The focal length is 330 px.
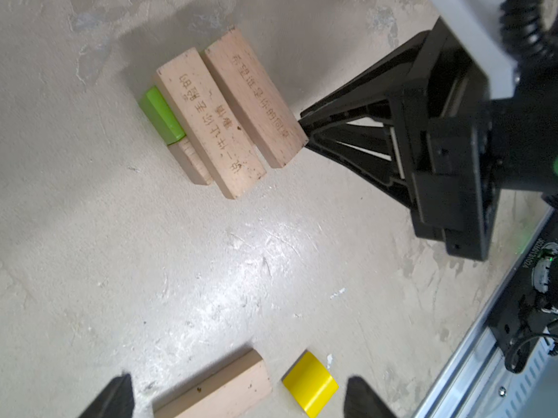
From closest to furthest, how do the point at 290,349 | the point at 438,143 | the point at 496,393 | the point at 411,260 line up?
the point at 438,143 < the point at 290,349 < the point at 411,260 < the point at 496,393

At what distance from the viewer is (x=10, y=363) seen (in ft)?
0.546

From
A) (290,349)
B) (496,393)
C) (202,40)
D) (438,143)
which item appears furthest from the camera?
(496,393)

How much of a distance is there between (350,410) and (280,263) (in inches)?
5.96

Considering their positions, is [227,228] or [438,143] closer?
[438,143]

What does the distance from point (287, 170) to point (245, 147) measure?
0.070 meters

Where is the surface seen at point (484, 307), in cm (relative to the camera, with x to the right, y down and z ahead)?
(20.8, 9.2, 37.7)

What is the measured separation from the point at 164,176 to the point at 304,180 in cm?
10.5

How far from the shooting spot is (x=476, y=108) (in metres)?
0.112

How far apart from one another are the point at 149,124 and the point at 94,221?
6.3 cm

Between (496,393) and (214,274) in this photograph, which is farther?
(496,393)

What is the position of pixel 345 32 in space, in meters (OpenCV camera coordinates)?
(0.053, -0.134, 0.260)

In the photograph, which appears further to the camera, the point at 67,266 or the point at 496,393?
the point at 496,393

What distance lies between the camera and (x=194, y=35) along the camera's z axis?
0.199 metres

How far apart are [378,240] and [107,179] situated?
22.0cm

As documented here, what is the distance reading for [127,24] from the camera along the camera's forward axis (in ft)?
0.584

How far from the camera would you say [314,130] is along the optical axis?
7.70 inches

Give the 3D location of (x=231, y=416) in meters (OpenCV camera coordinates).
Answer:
(-0.033, 0.124, 0.221)

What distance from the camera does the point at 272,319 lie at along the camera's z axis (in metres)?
0.247

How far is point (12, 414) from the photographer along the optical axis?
0.556 feet

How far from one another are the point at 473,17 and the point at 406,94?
0.032m

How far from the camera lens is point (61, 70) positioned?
6.43 inches

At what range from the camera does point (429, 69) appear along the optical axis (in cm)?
13.4
